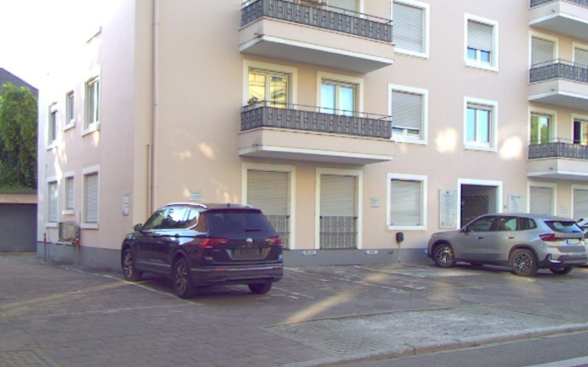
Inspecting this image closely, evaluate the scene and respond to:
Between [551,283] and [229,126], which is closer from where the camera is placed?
[551,283]

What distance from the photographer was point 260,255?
36.2ft

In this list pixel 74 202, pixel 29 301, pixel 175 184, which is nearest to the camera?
pixel 29 301

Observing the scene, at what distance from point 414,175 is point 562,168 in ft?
20.3

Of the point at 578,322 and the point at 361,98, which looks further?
the point at 361,98

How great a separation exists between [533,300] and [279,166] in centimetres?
788

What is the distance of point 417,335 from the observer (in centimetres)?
818

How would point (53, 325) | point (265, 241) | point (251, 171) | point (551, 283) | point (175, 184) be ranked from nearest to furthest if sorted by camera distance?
point (53, 325), point (265, 241), point (551, 283), point (175, 184), point (251, 171)

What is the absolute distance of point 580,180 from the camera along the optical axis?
25845 mm

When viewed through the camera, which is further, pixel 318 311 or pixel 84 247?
pixel 84 247

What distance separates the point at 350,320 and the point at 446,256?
10.6m

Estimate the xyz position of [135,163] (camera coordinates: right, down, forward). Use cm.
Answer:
(-386, -47, 1509)

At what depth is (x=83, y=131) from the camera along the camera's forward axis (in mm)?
18052

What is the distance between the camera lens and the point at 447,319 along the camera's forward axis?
9.50 meters

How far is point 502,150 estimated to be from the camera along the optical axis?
23093 mm

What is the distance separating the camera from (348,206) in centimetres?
1903

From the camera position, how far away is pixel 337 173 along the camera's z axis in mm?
18842

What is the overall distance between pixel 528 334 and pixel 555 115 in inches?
713

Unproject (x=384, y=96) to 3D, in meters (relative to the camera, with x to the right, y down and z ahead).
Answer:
(2.77, -2.56, 19.89)

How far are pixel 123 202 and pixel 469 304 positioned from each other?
8.49 m

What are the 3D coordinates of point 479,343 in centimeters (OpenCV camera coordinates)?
(233, 195, 806)

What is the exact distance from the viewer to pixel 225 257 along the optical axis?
421 inches

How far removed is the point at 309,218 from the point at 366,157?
260 cm
